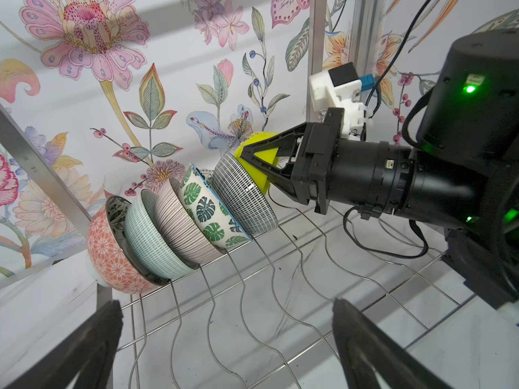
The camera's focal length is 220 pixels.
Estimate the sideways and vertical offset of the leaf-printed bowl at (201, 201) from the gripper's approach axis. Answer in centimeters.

left: 2.5 centimeters, down: 2.7 centimeters

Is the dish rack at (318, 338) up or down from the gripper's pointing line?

down

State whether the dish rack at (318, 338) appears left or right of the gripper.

right

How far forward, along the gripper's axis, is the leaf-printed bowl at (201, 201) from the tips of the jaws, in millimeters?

141 millimeters

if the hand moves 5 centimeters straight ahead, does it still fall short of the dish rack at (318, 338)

yes

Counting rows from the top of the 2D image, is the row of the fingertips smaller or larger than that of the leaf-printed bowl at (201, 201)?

larger

